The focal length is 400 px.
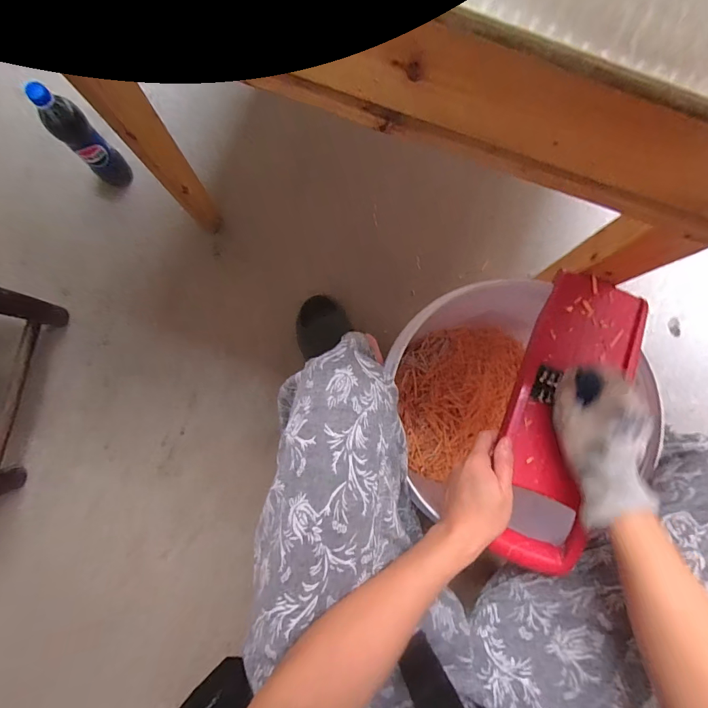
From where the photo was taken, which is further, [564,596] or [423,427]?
[423,427]

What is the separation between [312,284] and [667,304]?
70.9 cm

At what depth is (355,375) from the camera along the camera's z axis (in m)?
0.355

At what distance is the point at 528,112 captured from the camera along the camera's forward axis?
0.877ft

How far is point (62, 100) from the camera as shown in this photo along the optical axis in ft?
2.014

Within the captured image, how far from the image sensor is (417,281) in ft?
2.612

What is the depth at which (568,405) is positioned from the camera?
37.1 cm

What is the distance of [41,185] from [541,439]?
99.1 cm

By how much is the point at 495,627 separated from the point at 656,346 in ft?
2.182

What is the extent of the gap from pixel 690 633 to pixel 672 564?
1.81 inches

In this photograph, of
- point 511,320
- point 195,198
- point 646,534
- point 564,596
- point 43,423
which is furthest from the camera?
point 43,423

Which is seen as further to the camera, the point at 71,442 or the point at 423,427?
the point at 71,442

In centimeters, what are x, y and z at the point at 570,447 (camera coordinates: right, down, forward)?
(19.9, 8.6, 36.5)

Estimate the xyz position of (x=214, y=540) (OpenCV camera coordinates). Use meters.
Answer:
(-0.259, 0.346, 0.736)

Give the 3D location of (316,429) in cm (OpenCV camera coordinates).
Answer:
(-3.2, 6.5, 34.2)

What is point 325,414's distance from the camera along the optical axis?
342 millimetres

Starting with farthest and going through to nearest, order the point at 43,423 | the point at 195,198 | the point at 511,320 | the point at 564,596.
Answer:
the point at 43,423 > the point at 195,198 > the point at 511,320 > the point at 564,596

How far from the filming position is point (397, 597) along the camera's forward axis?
0.335 meters

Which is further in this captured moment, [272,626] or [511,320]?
[511,320]

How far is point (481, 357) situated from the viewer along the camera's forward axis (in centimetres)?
64.4

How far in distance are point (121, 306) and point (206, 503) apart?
0.408m

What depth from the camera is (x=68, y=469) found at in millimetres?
741

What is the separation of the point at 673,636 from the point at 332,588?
26.1 cm
